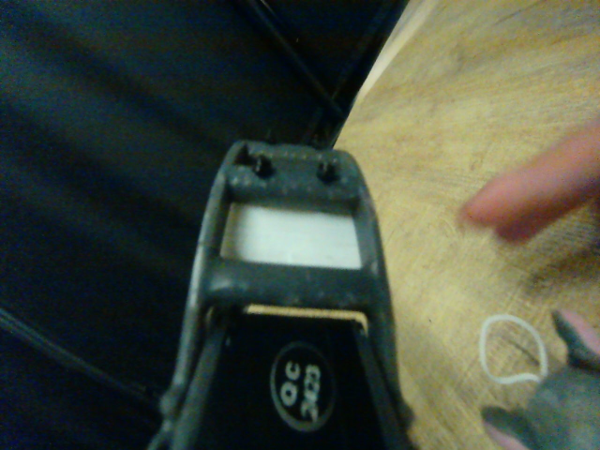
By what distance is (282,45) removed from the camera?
51.9 cm

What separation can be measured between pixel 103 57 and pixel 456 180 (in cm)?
53.6

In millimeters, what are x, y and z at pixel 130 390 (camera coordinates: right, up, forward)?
(-257, -332, 552)

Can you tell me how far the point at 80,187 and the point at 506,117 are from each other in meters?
0.580

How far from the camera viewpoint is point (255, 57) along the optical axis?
0.524 meters

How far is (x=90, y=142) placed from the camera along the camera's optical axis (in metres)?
0.486

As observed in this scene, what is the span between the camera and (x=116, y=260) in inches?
20.49

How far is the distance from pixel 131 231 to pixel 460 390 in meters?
0.508

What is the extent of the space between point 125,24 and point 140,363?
0.594m

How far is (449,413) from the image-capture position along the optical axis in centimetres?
16.5

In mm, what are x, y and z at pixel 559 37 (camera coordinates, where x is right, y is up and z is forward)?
(218, 132, 199)

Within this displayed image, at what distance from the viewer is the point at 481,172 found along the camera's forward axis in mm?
216

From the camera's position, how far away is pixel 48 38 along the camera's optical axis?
451mm

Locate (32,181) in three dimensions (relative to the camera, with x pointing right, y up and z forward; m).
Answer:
(-0.391, 0.052, 0.488)

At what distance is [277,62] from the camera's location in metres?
0.534

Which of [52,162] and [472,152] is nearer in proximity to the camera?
[472,152]

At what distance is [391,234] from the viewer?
0.926 feet

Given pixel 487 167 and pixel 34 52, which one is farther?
pixel 34 52

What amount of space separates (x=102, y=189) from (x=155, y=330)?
0.275 meters

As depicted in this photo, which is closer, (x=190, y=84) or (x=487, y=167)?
(x=487, y=167)
